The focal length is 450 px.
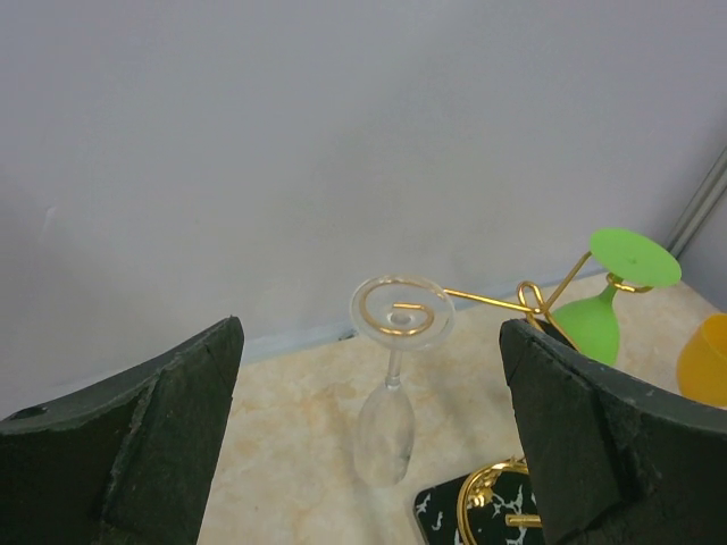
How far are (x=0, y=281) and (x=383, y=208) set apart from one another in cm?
41.4

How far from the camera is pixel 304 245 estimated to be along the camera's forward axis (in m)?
0.55

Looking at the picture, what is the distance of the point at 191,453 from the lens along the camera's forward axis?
0.11 m

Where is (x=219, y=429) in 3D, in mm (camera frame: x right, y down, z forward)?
(-43, 45, 128)

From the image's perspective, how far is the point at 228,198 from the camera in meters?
0.47

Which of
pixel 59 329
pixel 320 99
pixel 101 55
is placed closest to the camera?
pixel 101 55

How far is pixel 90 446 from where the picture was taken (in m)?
0.07

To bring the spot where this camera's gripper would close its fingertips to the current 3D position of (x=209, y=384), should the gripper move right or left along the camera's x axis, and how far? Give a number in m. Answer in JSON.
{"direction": "left", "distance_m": 0.044}

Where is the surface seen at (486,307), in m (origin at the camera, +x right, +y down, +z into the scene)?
(0.187, 0.054, 0.708)

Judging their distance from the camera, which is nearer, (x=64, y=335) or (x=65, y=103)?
(x=65, y=103)

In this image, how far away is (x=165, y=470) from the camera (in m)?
0.10

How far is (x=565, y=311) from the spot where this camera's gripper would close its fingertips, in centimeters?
34.2

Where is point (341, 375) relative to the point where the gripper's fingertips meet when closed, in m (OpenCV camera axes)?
(-0.039, 0.119, 0.450)

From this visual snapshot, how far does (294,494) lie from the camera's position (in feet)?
1.58

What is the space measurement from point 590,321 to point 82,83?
483 mm

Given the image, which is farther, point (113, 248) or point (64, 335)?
point (64, 335)

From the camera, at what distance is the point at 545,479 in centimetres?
11.1

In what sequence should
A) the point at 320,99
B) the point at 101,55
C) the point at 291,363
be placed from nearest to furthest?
the point at 101,55 → the point at 320,99 → the point at 291,363

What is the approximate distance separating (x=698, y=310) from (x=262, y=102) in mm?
751

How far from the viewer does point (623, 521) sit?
77mm

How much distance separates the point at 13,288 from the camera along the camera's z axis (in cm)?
45.1

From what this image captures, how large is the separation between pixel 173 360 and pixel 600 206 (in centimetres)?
74.3

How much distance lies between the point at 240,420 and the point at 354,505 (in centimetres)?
17.2

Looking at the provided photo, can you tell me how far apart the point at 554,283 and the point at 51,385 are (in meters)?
0.77

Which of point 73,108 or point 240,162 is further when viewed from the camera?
point 240,162

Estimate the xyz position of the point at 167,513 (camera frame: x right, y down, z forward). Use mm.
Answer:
(-44, 52, 95)

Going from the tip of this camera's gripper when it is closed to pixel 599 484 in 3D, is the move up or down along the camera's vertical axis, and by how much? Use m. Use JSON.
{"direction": "down", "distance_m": 0.021}
